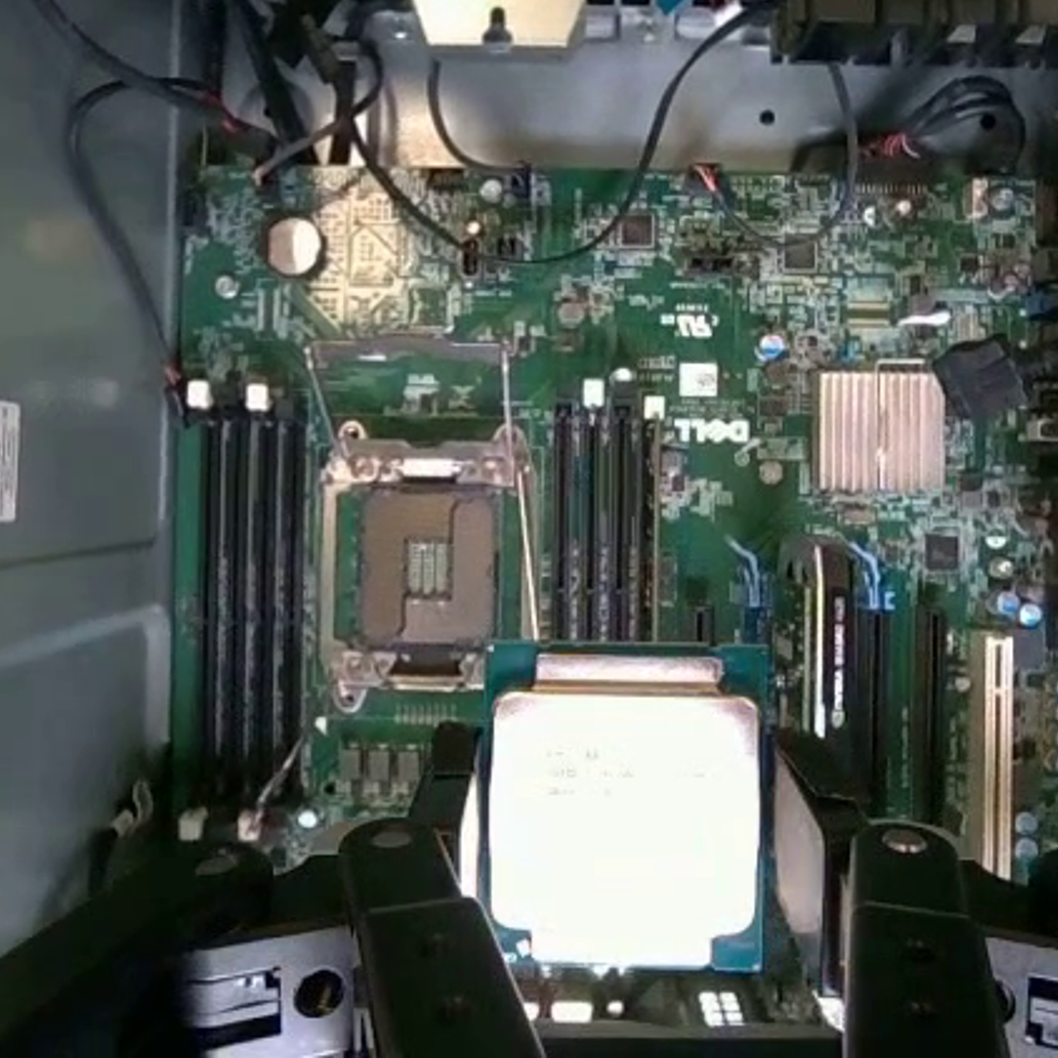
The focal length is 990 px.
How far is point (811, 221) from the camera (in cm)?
35.5
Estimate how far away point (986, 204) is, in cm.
35.1
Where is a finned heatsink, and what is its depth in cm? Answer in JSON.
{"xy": [881, 427], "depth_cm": 34.4}
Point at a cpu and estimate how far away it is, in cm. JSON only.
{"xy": [625, 821], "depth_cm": 13.9}
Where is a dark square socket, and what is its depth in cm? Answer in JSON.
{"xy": [414, 570], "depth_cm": 35.3}
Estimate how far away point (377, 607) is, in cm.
35.2
